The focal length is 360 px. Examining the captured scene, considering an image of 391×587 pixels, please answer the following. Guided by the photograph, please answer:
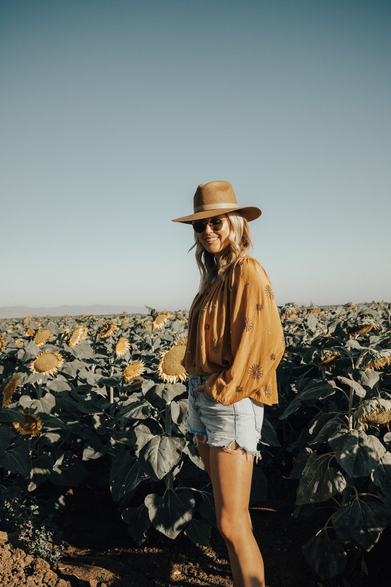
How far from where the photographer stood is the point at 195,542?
8.95 feet

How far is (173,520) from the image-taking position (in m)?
2.68

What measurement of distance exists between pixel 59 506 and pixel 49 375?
1228mm

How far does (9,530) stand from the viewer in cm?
289

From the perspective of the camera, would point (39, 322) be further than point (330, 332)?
Yes

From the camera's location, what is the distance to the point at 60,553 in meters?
2.69

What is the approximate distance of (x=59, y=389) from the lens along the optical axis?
3.59 meters

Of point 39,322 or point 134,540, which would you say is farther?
point 39,322

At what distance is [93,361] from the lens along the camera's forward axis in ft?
14.3

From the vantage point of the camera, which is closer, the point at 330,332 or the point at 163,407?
the point at 163,407

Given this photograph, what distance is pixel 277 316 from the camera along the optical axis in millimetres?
1921

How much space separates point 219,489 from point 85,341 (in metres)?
3.26

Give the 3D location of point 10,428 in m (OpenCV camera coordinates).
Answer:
(-1.61, 1.17, 3.17)

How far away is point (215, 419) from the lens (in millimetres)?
1912

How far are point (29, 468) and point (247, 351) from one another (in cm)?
228

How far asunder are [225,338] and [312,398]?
1.23 meters

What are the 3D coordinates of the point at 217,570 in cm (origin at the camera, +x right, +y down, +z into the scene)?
(16, 202, 264)

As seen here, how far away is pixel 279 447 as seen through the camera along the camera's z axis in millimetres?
4562

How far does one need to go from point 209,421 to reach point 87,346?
2.83 meters

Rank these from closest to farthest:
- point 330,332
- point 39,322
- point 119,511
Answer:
point 119,511 < point 330,332 < point 39,322

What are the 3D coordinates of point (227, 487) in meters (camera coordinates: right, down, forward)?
(0.16, 0.99, 1.86)

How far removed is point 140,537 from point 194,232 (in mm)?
2340

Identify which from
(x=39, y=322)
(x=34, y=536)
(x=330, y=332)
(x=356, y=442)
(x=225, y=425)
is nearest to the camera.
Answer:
(x=225, y=425)
